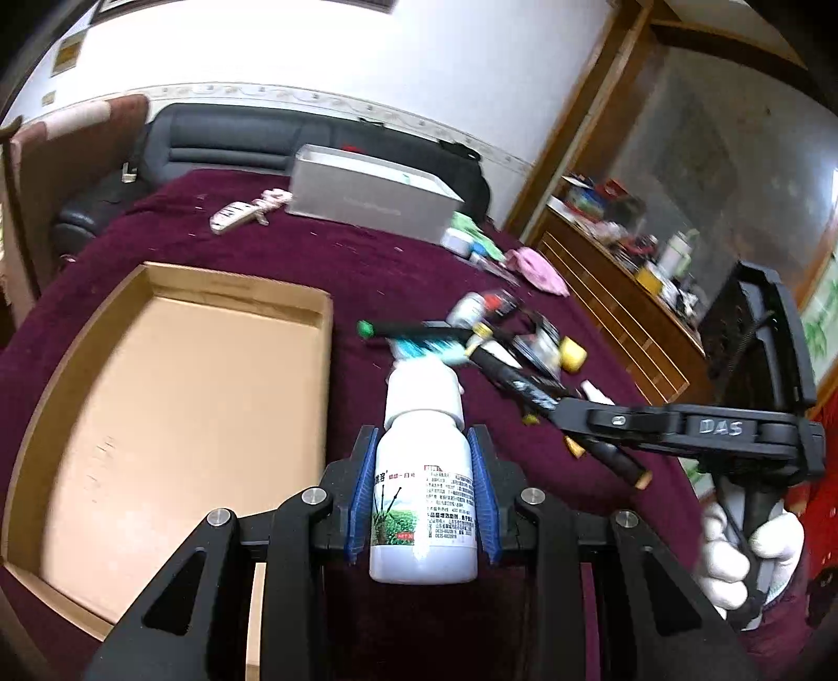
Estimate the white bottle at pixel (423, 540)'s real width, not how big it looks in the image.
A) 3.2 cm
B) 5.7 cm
A
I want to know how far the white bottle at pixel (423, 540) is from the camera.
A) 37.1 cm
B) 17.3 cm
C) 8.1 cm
C
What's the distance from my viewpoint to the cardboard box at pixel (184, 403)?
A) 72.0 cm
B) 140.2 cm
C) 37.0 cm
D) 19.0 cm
D
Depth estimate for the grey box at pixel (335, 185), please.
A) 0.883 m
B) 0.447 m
B
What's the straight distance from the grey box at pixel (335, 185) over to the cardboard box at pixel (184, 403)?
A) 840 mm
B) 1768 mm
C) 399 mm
C
